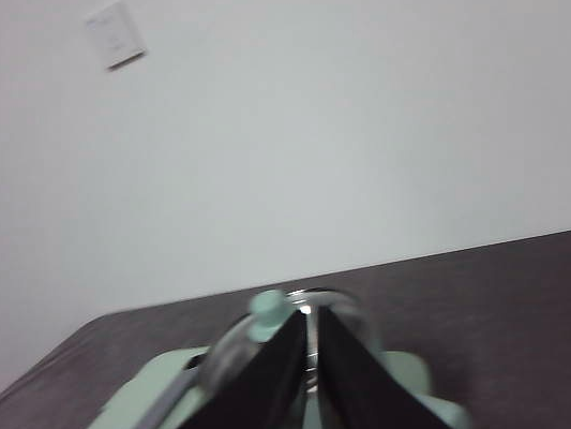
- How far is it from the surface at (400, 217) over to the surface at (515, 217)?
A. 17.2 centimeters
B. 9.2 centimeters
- A.
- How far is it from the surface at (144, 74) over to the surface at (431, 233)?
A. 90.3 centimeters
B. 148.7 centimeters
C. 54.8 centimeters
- C.
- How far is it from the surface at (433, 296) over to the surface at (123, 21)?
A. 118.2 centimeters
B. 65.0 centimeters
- B.
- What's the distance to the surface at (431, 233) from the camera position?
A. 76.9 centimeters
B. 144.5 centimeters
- A.
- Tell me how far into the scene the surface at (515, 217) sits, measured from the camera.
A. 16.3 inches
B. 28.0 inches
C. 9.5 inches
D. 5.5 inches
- B.
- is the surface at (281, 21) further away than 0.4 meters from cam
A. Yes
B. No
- A.
